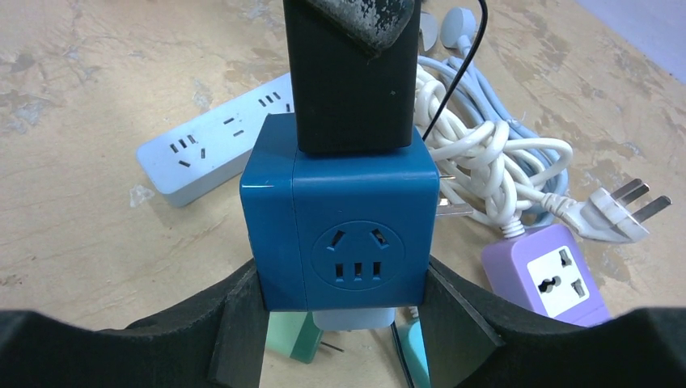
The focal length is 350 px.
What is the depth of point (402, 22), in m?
0.079
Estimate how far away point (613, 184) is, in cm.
31.7
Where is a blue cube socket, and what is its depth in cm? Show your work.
Pixel: (339, 210)
Edges: (244, 212), (434, 212)
Size in the image = 434 - 244 = 190 px
True size ~ 5.6 cm
Depth = focal length * true size / size in the image = 350 * 5.6 / 190 = 10.3 cm
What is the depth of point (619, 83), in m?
0.378
